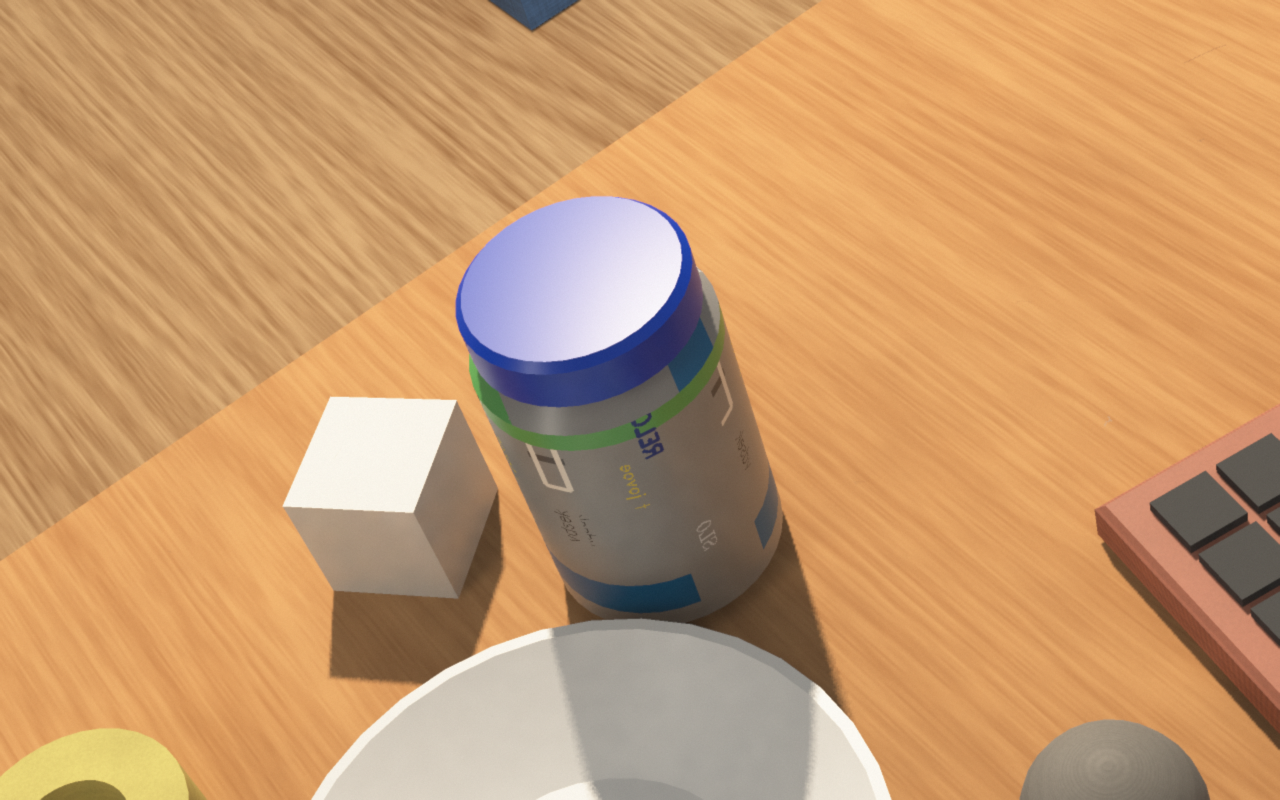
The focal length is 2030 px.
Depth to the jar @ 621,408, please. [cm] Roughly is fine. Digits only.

45

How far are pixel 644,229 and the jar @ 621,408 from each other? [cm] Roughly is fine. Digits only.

4

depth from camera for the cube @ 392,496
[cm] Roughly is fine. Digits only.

52

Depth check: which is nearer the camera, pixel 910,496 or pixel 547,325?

pixel 547,325

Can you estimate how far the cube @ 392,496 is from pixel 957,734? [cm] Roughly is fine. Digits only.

15

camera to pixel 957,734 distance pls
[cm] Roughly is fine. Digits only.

47

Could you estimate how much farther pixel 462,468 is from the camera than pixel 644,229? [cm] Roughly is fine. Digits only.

7

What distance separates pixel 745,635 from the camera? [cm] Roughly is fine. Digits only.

51

